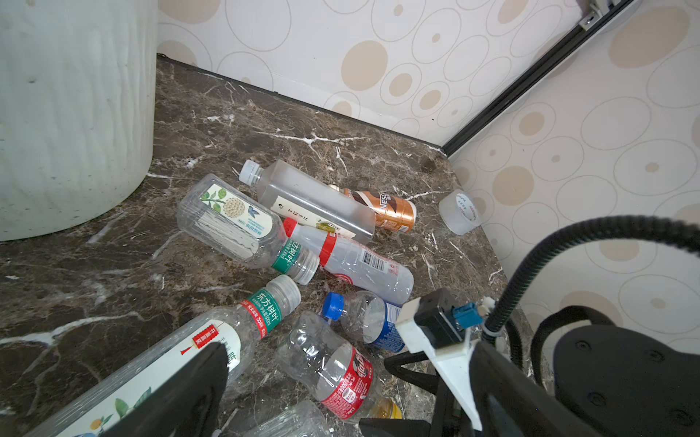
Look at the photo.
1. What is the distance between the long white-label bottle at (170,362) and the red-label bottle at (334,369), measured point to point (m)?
0.144 meters.
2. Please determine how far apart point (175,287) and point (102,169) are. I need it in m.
0.122 meters.
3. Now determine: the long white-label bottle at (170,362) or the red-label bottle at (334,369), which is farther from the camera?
The red-label bottle.
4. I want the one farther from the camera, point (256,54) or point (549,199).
Point (549,199).
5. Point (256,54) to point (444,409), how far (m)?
0.559 meters.
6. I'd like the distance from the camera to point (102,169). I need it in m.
0.212 meters.
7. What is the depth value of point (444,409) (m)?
0.193 meters.
